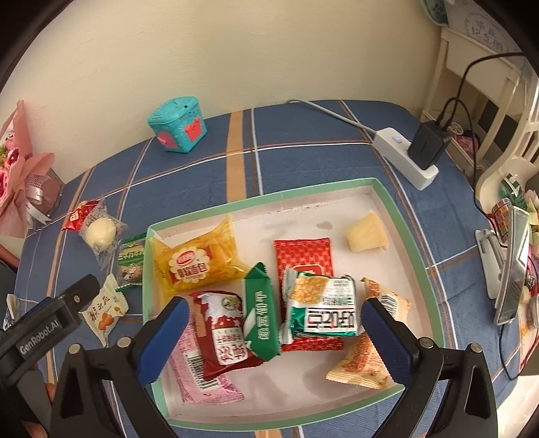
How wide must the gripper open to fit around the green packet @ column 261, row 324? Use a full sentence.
The estimated width of the green packet @ column 261, row 324 is 0.026 metres.

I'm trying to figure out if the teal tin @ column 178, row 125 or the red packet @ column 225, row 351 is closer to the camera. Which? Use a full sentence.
Comparing how far the teal tin @ column 178, row 125 and the red packet @ column 225, row 351 are from the camera, the nearer is the red packet.

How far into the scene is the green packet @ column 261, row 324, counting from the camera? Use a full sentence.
Seen from the camera, the green packet @ column 261, row 324 lies at a depth of 0.153 metres.

